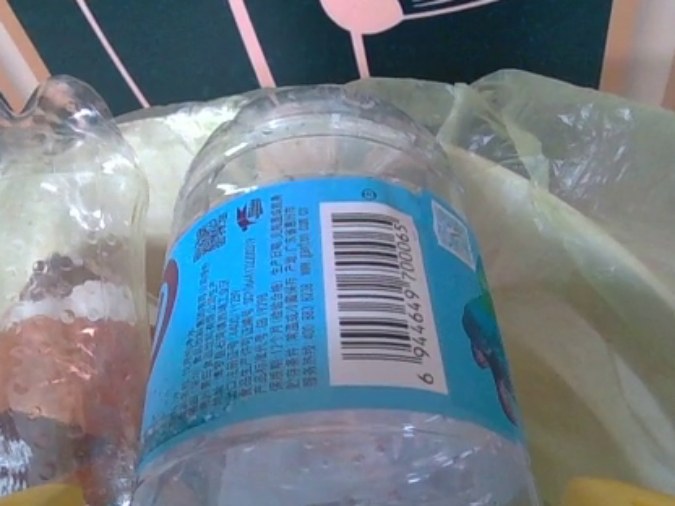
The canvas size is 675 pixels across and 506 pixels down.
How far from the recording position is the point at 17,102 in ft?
1.32

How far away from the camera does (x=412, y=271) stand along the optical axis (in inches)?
4.24

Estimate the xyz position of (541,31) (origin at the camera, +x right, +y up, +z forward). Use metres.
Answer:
(0.097, 0.105, 0.313)

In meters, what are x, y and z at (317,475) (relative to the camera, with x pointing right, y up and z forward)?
(-0.003, -0.030, 0.085)

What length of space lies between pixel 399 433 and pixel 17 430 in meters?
0.09

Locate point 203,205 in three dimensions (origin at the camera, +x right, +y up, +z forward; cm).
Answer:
(-2.7, 0.9, 12.7)

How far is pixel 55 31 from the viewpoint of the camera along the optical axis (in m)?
0.36

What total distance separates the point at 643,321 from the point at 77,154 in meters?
0.13

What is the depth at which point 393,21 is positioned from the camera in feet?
1.06

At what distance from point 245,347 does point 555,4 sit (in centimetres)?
26.7

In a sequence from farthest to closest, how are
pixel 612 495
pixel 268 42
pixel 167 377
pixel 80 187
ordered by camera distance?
pixel 268 42 > pixel 80 187 > pixel 167 377 > pixel 612 495

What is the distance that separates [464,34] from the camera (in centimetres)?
32.1

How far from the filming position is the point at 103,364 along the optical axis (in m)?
0.14

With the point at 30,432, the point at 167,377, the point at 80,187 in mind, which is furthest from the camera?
the point at 80,187

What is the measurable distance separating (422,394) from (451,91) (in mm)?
94

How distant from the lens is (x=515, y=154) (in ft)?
0.48

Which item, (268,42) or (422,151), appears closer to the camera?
(422,151)

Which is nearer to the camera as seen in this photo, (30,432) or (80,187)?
(30,432)

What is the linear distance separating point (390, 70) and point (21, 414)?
26.7 centimetres

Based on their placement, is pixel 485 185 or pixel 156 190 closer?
pixel 485 185

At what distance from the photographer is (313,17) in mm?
326

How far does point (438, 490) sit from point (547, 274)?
6.0 centimetres

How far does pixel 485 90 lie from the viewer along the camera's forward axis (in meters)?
0.16
